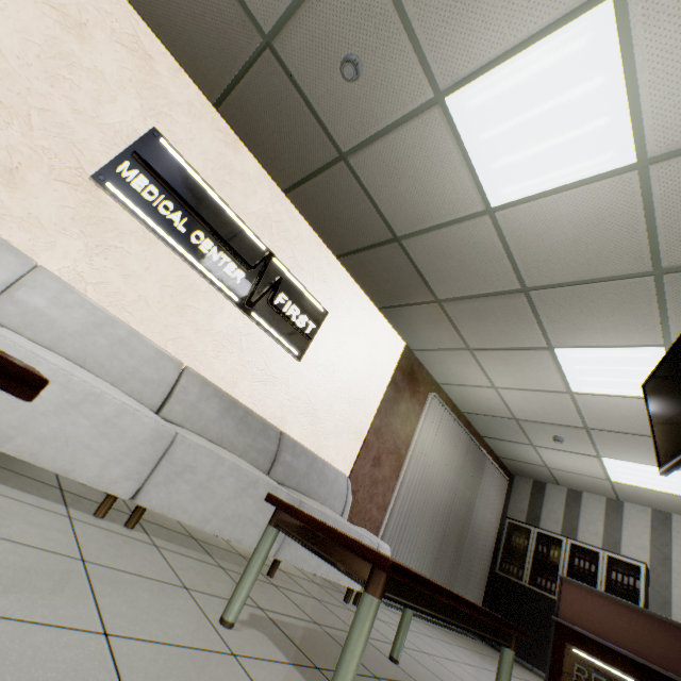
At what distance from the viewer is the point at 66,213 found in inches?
101

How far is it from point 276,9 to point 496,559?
30.7ft

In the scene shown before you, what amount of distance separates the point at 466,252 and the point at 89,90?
3.50 metres

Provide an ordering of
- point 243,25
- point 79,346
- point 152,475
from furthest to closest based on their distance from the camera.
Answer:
point 243,25 → point 79,346 → point 152,475

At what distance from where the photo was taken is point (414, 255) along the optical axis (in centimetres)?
378

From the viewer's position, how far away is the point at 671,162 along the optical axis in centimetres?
217

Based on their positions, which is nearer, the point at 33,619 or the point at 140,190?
the point at 33,619

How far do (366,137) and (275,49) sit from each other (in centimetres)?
95

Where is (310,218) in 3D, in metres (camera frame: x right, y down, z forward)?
(-0.36, -1.44, 4.03)

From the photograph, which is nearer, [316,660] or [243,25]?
[316,660]

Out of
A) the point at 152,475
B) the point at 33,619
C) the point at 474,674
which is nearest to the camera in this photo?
the point at 33,619

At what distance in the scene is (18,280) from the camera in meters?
2.20

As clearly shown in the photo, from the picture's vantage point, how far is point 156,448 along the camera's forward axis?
2104 mm

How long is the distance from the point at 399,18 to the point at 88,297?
2865 mm

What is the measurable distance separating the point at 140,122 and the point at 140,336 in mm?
1851

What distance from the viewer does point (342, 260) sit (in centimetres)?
439

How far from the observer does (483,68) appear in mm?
2209

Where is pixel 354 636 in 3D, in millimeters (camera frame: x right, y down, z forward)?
(47, 970, 1114)

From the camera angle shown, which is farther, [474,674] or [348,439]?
[348,439]

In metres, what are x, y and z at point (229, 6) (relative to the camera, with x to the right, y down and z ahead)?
(-0.83, -2.50, 2.56)

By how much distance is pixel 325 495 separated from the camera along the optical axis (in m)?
3.80

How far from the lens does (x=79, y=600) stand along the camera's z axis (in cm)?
110

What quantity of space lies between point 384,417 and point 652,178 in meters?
3.77
